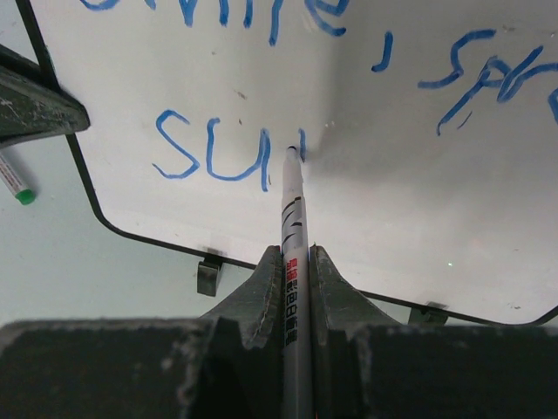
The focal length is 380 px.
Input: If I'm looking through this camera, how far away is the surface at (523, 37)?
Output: It's 0.119 m away.
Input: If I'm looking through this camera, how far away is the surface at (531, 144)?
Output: It's 0.145 m away.
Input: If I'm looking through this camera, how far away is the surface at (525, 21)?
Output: It's 0.116 m away.
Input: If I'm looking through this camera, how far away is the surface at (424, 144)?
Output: It's 0.157 m away.
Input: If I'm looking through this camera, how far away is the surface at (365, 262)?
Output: It's 0.223 m away.
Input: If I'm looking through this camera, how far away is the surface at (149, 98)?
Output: It's 0.173 m away.
